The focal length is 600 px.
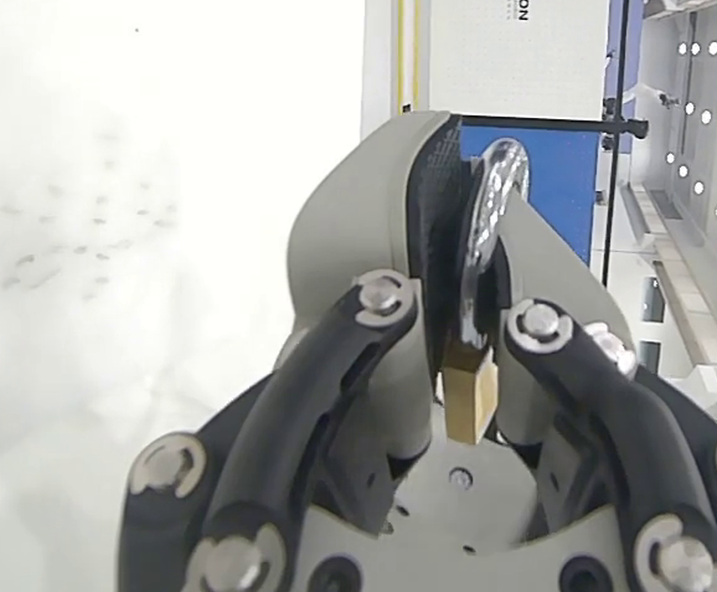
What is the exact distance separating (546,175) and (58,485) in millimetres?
3133

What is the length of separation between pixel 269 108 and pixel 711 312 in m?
10.198

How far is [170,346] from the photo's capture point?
0.386 metres

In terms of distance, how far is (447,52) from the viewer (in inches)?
120.48

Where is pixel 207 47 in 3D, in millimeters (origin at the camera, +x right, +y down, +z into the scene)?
(-91, -145, 350)

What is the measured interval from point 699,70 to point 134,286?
35.764ft

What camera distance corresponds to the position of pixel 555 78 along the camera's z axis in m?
2.884

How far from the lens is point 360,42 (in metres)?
0.589

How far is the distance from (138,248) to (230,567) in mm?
271

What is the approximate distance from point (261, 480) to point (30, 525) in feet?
0.855

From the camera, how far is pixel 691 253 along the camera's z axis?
9243mm

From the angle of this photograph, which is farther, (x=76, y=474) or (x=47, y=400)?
(x=76, y=474)

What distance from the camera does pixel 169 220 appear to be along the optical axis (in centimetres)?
35.5

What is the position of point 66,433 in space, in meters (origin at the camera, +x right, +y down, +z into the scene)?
(-0.135, 0.062, 0.320)

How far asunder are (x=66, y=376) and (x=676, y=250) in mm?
10612

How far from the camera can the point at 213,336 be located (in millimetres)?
433

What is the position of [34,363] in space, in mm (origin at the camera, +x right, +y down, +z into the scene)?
(-138, 27, 290)

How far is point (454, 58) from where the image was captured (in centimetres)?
305.6

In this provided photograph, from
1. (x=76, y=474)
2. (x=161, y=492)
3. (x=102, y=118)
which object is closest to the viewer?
(x=161, y=492)

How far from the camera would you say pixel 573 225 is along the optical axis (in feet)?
10.488

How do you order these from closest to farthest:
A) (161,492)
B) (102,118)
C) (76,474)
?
1. (161,492)
2. (102,118)
3. (76,474)

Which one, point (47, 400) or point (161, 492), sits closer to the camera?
point (161, 492)
